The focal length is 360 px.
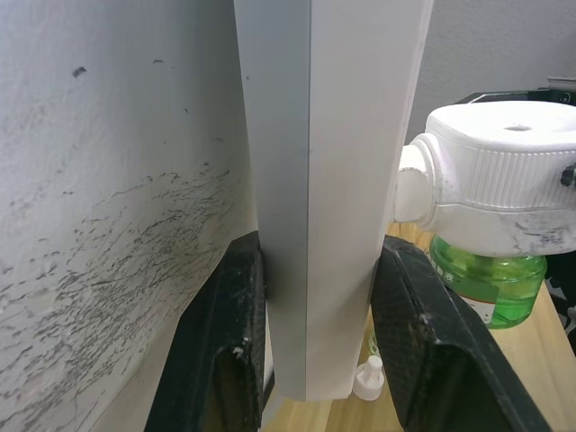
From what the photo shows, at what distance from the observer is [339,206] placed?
70mm

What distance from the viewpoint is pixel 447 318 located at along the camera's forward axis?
6.2 cm

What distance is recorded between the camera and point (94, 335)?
0.257ft

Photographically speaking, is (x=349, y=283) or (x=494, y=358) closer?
(x=494, y=358)

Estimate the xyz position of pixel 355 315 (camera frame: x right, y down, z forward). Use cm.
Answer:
(1.7, 2.5, 9.0)

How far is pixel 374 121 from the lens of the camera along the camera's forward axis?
0.202 feet

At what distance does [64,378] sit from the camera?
7.4 centimetres

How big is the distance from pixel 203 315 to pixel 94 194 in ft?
0.102

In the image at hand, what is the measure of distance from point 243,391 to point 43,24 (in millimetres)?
67

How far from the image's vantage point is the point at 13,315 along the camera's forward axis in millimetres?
60

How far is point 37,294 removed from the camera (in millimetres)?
63

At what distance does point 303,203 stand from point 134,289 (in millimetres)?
47

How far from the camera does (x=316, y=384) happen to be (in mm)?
113

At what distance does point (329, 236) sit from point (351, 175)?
14 mm

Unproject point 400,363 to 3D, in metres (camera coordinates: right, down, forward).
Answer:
(0.021, 0.028, 0.068)

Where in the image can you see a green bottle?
[486,280]

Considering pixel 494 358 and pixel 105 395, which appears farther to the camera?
pixel 105 395
